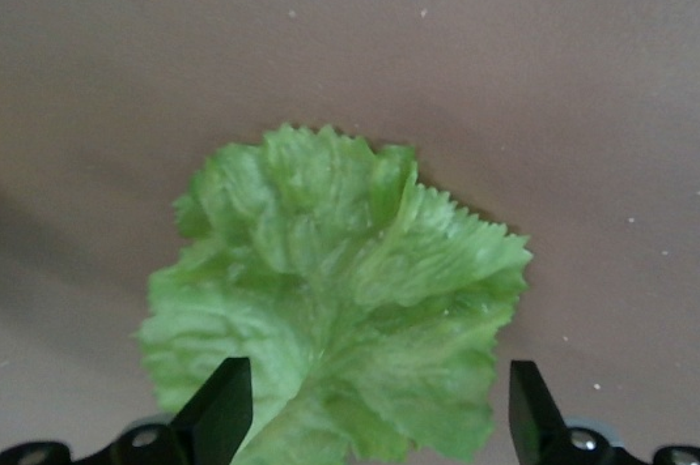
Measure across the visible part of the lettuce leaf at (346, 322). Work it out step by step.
True size: about 11.1 cm
Edge pixels: (152, 276), (493, 357)
Size in pixels = sqrt((493 - 152)^2 + (357 - 276)^2) = 350 px
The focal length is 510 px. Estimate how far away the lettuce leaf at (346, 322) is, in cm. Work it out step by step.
Depth = focal length * true size / size in pixels = 510 * 11.1 / 350 = 16.2 cm
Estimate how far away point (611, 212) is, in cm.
14.9
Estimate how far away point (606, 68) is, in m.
0.14
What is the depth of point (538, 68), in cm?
13.8
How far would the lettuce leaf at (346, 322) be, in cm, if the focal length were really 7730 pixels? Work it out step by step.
Depth = focal length * true size / size in pixels = 7730 * 11.1 / 350 = 245.2 cm
